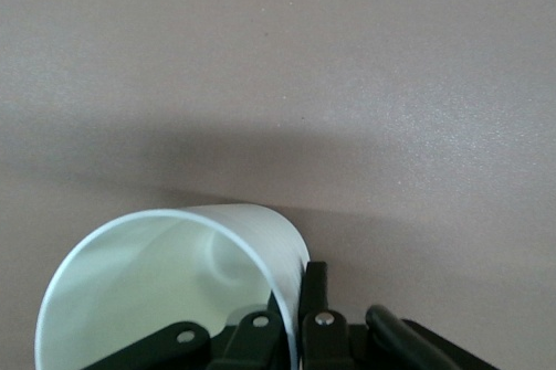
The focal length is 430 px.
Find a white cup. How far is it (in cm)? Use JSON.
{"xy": [156, 268], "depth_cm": 16.7}
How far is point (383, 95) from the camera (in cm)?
19.7
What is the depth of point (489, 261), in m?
0.193
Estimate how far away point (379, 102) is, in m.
0.197
